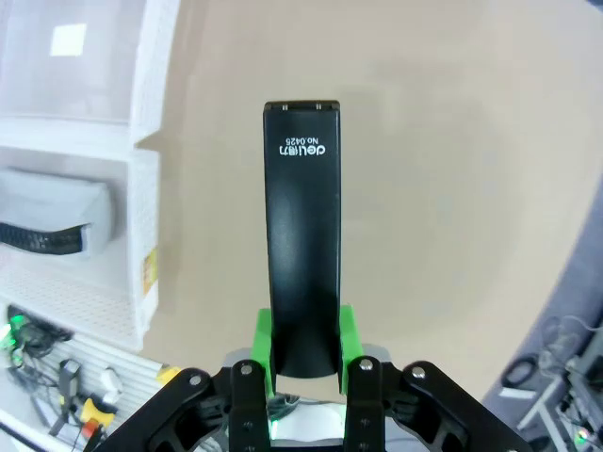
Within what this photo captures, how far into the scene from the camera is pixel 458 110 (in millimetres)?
287

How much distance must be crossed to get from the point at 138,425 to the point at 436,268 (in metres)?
0.336

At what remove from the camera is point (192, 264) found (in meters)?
0.364

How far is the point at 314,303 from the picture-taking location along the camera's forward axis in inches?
4.97

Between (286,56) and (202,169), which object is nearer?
(286,56)

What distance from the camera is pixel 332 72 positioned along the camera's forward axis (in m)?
0.281

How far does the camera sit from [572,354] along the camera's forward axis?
153.3 cm

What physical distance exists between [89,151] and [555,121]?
454mm

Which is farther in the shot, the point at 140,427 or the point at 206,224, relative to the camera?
the point at 206,224

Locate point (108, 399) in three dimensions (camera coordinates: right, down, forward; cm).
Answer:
(-44.0, 37.3, 61.2)

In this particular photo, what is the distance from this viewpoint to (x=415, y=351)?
40.1cm

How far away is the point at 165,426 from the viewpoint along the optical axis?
8.0 centimetres

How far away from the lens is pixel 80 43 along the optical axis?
0.875ft

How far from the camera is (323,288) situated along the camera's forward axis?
12.5 cm

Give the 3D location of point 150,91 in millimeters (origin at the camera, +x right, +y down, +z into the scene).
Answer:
(-131, -119, 251)

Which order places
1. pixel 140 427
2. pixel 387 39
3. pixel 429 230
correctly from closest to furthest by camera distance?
pixel 140 427 → pixel 387 39 → pixel 429 230

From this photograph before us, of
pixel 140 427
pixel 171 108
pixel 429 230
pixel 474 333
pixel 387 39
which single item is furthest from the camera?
pixel 474 333

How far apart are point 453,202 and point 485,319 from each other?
16.8 centimetres

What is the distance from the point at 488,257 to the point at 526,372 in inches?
71.68

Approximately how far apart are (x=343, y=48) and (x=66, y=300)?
422 millimetres

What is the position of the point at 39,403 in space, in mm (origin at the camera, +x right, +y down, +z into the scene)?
(-780, 500, 688)

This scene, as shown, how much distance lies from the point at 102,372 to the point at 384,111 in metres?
0.735

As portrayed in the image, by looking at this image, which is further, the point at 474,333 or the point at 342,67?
the point at 474,333
